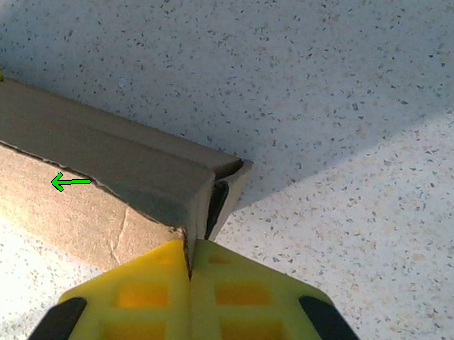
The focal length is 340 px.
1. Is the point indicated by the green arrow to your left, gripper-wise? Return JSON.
{"value": true}
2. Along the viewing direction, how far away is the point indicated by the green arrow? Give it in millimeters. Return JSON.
{"value_mm": 101}
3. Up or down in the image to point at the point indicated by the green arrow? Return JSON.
{"value": "up"}
